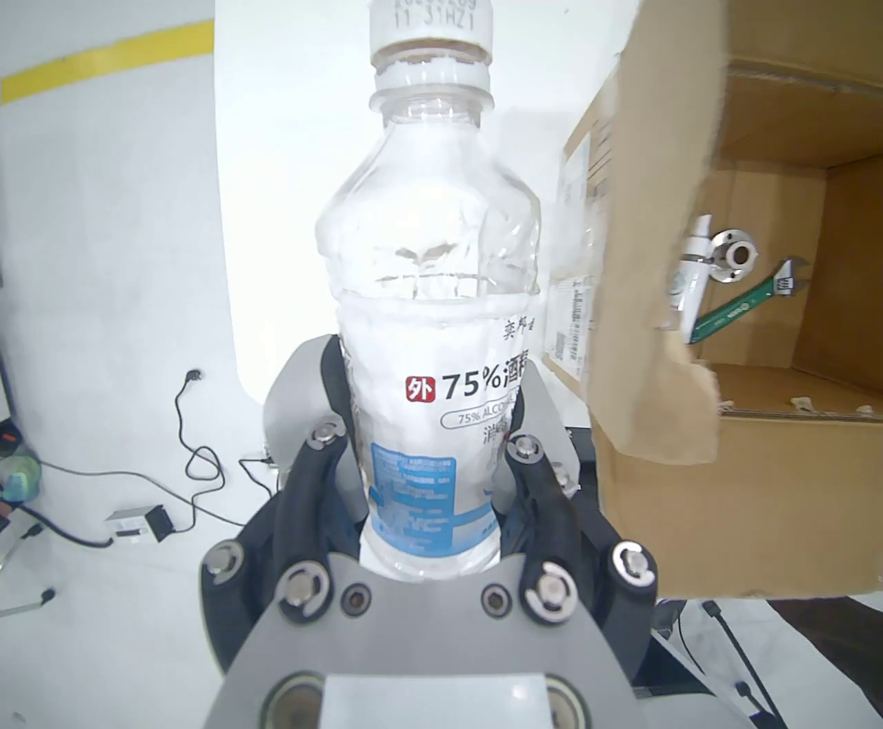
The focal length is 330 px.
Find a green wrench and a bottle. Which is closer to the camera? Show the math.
Green wrench: pixel (780, 284), depth: about 33.4 cm
Bottle: pixel (430, 236), depth: about 7.5 cm
Compare the depths: 7.5 < 33.4
Closer: bottle
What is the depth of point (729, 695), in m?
1.220
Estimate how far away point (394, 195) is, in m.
0.075
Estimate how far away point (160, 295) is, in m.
1.064
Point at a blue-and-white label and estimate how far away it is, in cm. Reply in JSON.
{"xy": [415, 489], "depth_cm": 10.9}
